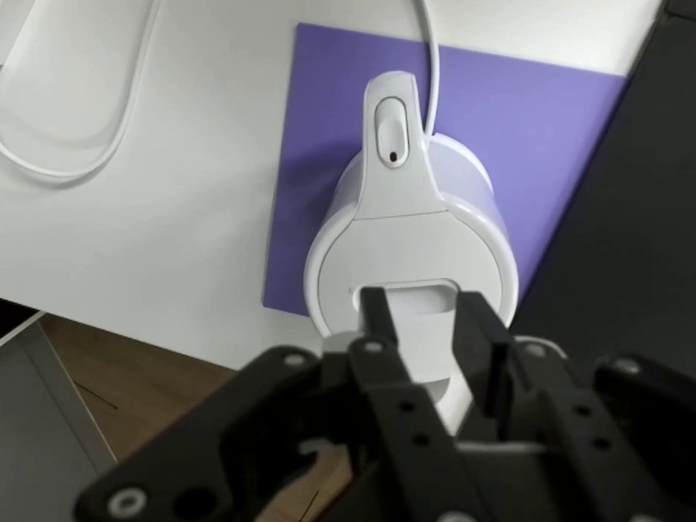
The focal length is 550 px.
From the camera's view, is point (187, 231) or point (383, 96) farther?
point (187, 231)

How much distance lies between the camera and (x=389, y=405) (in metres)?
0.098

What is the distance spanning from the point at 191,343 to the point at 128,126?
223 millimetres

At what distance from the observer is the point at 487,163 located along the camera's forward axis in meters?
0.459

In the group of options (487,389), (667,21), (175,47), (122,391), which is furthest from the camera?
(122,391)

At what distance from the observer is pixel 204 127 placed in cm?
47.6

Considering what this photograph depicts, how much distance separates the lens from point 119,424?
1.560 m

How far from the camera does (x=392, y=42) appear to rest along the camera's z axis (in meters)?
0.432

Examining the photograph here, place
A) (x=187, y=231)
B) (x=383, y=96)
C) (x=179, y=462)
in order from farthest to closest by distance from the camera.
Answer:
(x=187, y=231)
(x=383, y=96)
(x=179, y=462)

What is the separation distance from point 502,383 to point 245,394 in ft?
0.206

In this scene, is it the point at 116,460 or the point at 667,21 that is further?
the point at 116,460

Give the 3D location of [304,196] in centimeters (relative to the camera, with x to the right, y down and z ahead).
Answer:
(-3.9, -5.7, 48.7)

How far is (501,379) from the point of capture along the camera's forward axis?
0.132 meters

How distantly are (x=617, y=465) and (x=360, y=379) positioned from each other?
48 mm

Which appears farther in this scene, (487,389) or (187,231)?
(187,231)

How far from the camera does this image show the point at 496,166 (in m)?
0.459

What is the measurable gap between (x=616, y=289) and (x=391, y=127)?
296 millimetres

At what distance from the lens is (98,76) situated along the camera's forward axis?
0.472 meters

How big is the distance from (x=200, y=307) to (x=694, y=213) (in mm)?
440

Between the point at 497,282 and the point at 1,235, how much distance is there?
498 mm

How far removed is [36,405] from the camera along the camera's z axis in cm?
134.9

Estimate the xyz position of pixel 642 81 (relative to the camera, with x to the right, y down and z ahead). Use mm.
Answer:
(217, -133, 417)

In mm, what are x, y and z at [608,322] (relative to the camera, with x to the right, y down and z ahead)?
(227, 54, 491)
